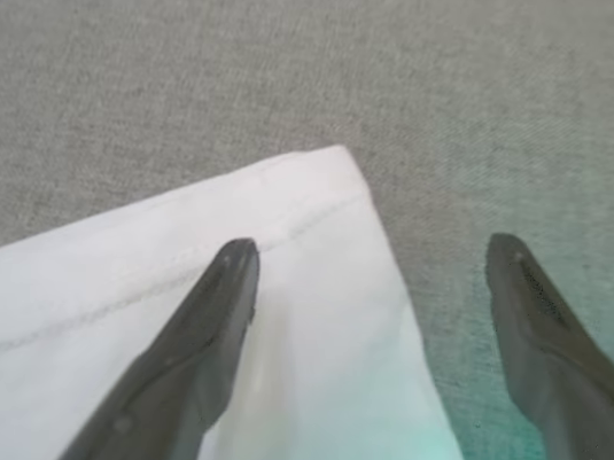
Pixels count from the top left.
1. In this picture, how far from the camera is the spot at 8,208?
12.9 cm.
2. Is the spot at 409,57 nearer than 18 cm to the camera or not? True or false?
True.
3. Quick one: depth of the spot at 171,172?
12.5 cm.
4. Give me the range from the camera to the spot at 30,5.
15.0 cm.
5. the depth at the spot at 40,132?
13.5 cm.
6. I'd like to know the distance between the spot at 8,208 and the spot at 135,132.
3.1 cm.
